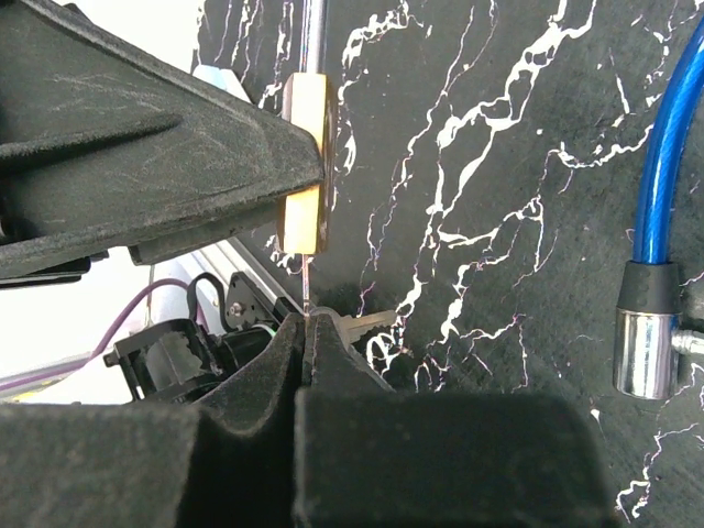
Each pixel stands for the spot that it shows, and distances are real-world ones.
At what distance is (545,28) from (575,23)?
15 millimetres

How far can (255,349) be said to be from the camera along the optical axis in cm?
41.5

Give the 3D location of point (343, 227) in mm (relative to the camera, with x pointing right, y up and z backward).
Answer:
(-7, 29, -378)

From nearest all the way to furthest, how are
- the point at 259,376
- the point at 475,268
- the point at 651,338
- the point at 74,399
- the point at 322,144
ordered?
the point at 259,376
the point at 322,144
the point at 651,338
the point at 475,268
the point at 74,399

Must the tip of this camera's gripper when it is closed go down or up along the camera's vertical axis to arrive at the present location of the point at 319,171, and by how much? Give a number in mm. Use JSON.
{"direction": "up", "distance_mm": 41}

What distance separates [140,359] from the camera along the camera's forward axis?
36.6 centimetres

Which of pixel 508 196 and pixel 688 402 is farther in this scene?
pixel 508 196

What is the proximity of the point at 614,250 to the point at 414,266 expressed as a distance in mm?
127

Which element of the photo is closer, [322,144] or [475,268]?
[322,144]

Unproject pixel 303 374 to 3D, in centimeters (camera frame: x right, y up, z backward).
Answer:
(-1.0, -2.3, -9.8)

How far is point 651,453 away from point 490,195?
0.156m

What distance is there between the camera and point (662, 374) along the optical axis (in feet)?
0.692

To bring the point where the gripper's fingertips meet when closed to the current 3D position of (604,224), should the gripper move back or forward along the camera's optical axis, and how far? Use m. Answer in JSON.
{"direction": "forward", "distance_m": 0.090}

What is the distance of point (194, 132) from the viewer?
0.363 ft

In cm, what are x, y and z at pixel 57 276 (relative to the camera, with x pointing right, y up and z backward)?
(-8.7, -0.4, -13.6)

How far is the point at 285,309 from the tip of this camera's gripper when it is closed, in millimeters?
307

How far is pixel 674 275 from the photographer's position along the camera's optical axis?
0.682 ft

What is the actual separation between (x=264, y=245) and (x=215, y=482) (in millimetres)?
432

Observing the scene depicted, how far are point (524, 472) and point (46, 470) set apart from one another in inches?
1.21

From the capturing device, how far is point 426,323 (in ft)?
1.083

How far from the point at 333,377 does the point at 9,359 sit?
0.717 m

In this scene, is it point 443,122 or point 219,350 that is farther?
point 219,350

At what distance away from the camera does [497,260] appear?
11.20 inches

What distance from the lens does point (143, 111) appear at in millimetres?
110

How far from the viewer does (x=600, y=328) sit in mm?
247

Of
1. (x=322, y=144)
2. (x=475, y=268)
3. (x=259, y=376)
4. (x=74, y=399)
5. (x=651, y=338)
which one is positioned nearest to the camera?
(x=259, y=376)

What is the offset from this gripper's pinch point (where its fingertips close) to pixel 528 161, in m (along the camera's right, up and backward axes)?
(0.109, 0.075, -0.114)
